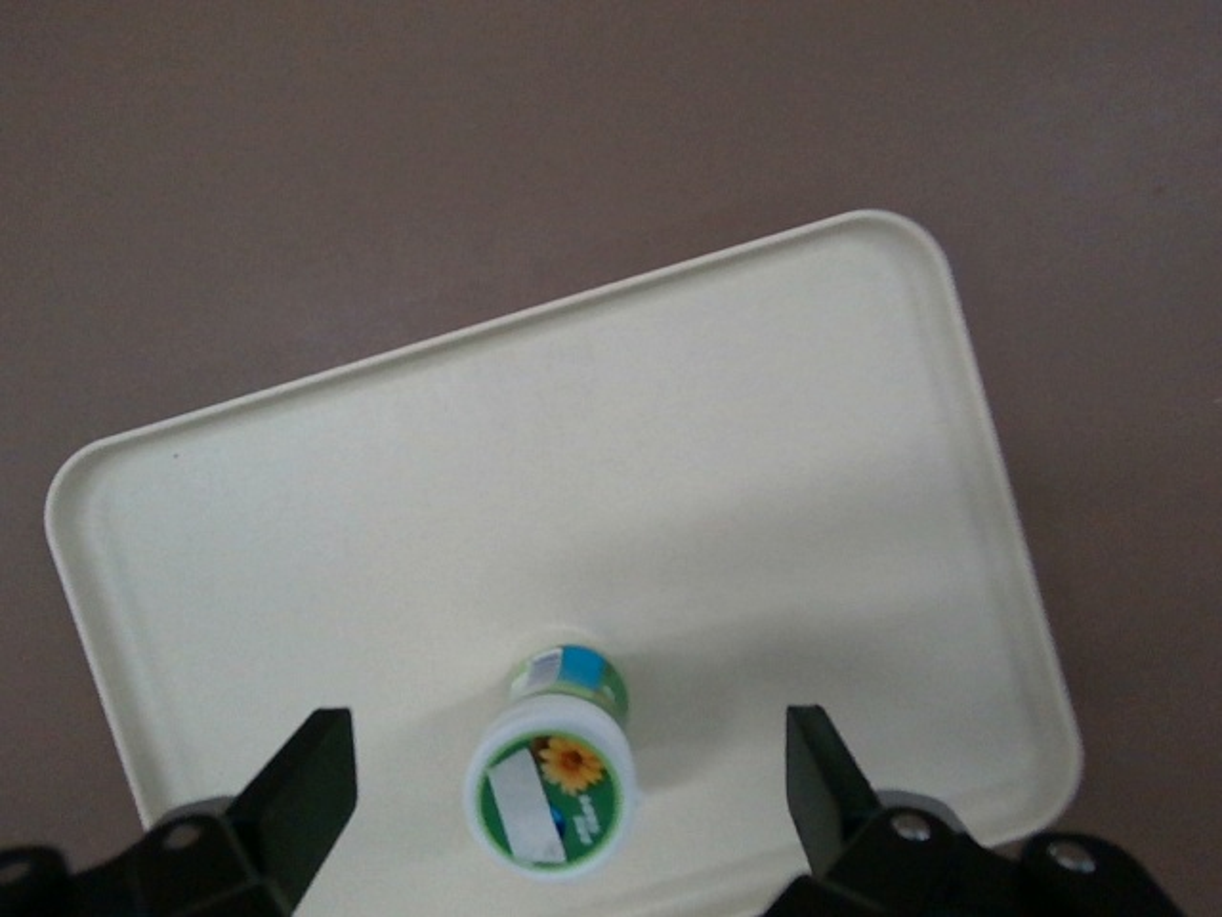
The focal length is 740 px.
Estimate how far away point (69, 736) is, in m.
0.32
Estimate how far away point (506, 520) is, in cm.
31.1
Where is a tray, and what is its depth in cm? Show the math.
Pixel: (766, 478)
Edge pixels: (122, 759), (1015, 504)
Apparent span = √((1015 - 122)² + (759 - 504)²) = 929 px
Real span ≈ 38.9 cm
Depth = focal length · real span / apparent span = 740 · 38.9 / 929 = 31.0 cm
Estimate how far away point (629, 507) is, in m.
0.31
